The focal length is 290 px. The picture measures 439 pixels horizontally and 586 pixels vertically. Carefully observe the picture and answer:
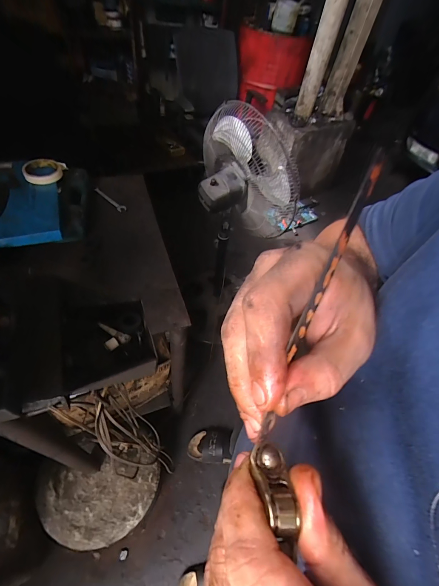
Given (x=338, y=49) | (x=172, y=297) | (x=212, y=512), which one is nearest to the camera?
(x=172, y=297)

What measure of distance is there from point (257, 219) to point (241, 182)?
0.15 metres

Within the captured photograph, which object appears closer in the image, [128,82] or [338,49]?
[338,49]

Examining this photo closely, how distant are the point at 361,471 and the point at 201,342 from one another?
130.7cm

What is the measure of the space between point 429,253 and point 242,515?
0.22 m

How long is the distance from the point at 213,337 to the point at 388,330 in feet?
4.29

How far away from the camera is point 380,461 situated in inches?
8.18

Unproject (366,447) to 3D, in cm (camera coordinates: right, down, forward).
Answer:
(11.1, 11.7, 21.7)

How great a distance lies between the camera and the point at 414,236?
25.7 centimetres

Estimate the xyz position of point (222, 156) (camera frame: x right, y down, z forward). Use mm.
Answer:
(10, -490, 1035)

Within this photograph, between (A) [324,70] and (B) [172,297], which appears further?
(A) [324,70]

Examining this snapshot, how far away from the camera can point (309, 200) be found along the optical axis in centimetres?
242.4

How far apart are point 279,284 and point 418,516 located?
0.18 meters

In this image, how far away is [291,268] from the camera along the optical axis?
0.425ft

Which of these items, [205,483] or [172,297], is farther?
[205,483]

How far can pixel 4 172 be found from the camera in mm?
281

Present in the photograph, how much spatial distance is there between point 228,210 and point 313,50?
1239 mm

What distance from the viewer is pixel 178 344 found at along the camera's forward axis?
2.369ft

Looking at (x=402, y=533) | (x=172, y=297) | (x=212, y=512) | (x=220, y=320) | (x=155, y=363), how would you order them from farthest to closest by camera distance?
1. (x=220, y=320)
2. (x=212, y=512)
3. (x=172, y=297)
4. (x=155, y=363)
5. (x=402, y=533)

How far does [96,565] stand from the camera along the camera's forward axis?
0.98m

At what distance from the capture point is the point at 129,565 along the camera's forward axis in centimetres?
100.1

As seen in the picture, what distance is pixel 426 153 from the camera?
2.02m

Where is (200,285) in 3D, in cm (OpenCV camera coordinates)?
(-11.3, -4.6, 176.4)
